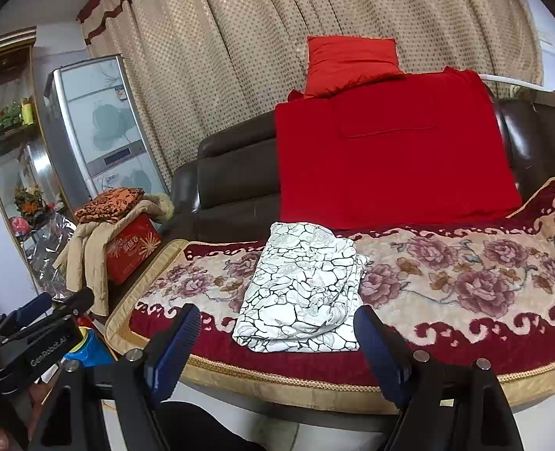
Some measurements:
Does the flowery red sofa cover located at (463, 278) appear closer to the camera than the point at (353, 111) in this picture? (Y/N)
Y
What's the camera depth reading for the point at (389, 188)?
~68.2 centimetres
In terms of distance to the camera, which is greater: the point at (200, 87) or the point at (285, 52)?
The point at (200, 87)
depth from camera for the point at (395, 270)
~45.3 centimetres
How far off is the point at (274, 275) from whoever took this picture?
~47.7 centimetres
is the point at (340, 234) further away than 40 centimetres from cam
(Y/N)
Y
Roughly how far is the flowery red sofa cover located at (463, 278) from the point at (200, 87) in the actual scene?
~133.9 centimetres
Next, the distance between the point at (274, 275) and the point at (285, 52).
~98.7 centimetres
